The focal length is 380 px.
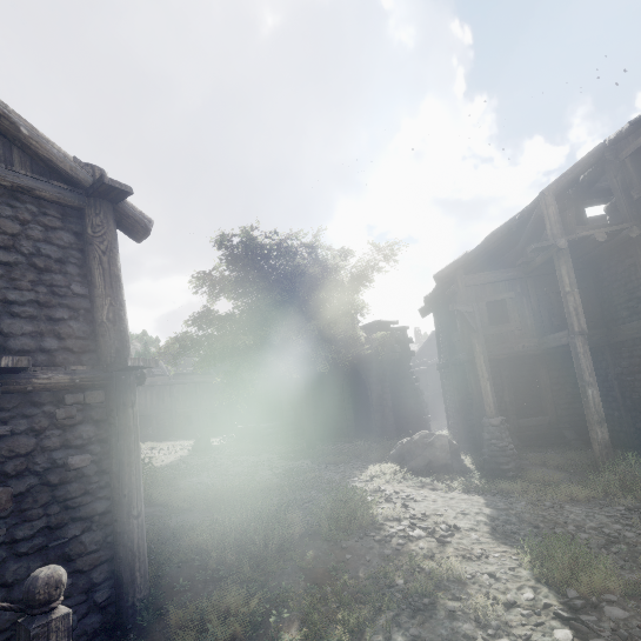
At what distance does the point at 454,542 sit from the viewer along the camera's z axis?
6479 millimetres

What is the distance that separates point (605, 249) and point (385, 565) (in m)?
12.0

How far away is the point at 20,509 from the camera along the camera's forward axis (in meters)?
4.49

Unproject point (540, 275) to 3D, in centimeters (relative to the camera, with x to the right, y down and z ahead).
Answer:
(808, -161, 1398)

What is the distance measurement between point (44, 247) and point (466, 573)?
7.92 meters

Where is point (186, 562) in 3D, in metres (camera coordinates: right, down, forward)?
(-2.32, 4.20, 6.39)

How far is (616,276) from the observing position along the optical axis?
12372 mm

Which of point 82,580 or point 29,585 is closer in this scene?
point 29,585

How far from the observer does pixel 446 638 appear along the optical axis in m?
4.38

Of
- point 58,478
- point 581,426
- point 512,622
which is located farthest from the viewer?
point 581,426

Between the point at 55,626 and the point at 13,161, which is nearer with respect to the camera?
the point at 55,626

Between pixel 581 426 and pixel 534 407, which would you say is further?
pixel 534 407

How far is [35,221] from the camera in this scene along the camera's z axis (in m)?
5.51

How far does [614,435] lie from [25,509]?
1689 centimetres

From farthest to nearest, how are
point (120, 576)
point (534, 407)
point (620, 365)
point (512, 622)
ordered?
point (534, 407) > point (620, 365) > point (120, 576) > point (512, 622)

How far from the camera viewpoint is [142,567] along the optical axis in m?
5.44

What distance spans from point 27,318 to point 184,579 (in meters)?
4.64

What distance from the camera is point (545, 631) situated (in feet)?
14.2

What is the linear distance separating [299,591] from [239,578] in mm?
1033

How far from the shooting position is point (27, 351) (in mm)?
4986

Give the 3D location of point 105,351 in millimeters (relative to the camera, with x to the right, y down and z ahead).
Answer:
(-3282, 480, 5688)

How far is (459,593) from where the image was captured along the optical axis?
5.18 m

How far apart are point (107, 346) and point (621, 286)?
1453 cm
